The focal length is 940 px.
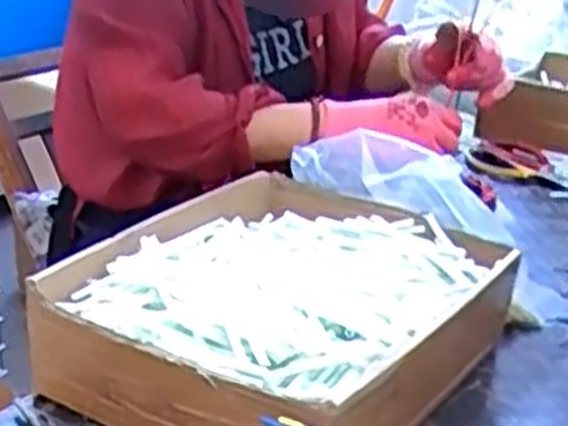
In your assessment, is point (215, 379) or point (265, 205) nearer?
point (215, 379)

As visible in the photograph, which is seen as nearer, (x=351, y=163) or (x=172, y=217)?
(x=172, y=217)

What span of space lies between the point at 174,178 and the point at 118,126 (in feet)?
0.288

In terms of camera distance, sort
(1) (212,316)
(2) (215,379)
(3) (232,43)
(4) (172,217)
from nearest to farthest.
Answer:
1. (2) (215,379)
2. (1) (212,316)
3. (4) (172,217)
4. (3) (232,43)

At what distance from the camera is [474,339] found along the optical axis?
70.8 centimetres

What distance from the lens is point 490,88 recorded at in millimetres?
991

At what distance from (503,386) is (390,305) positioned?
14.2cm

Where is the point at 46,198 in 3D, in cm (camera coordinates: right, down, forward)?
(-30.8, -1.9, 119.9)

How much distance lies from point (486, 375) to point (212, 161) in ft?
1.149

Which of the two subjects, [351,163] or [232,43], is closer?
[351,163]

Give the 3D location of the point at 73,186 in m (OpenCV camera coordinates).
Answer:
(-0.259, -0.033, 1.142)

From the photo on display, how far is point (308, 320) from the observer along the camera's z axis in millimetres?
624

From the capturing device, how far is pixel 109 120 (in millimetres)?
1033

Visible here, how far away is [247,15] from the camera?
1.061 meters

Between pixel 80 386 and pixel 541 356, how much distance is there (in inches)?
14.88

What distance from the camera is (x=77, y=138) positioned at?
1.107 meters

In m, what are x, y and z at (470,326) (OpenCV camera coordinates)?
(0.129, 0.081, 0.686)

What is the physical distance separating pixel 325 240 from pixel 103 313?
0.703 feet

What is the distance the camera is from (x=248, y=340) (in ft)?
1.917

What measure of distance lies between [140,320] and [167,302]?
0.074 feet

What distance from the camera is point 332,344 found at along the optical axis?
2.036 ft

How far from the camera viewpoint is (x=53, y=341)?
0.627 metres

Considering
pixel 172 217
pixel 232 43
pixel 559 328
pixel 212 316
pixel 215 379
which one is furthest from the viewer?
pixel 232 43
